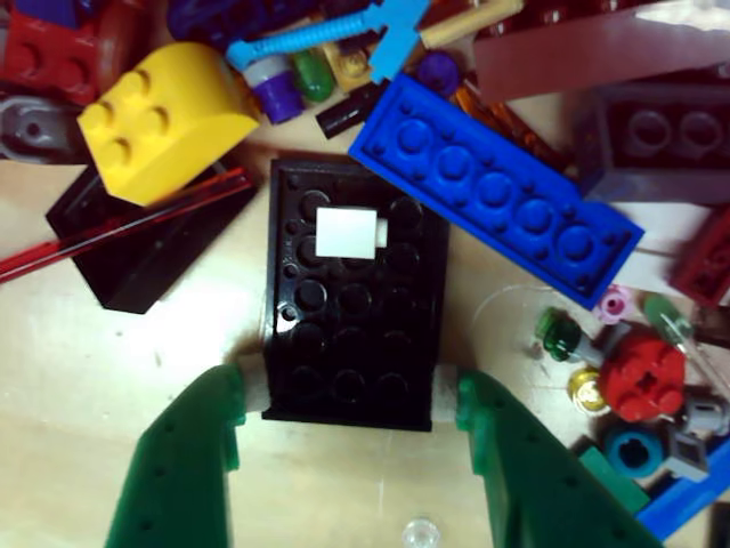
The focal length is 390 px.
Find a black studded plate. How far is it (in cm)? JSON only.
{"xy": [354, 297], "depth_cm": 9.3}
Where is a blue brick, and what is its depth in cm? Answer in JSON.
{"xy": [496, 190], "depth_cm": 8.5}
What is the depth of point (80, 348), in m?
0.101
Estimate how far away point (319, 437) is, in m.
0.104
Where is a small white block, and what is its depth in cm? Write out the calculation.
Pixel: (347, 232)
Edge pixels: (316, 231), (386, 234)
Span in the image = √((386 − 316)² + (234 − 231)²) = 70 px
True span ≈ 1.5 cm
Distance from the camera = focal length × true span / span in the image = 390 × 1.5 / 70 = 8.4 cm
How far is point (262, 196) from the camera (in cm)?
9.5
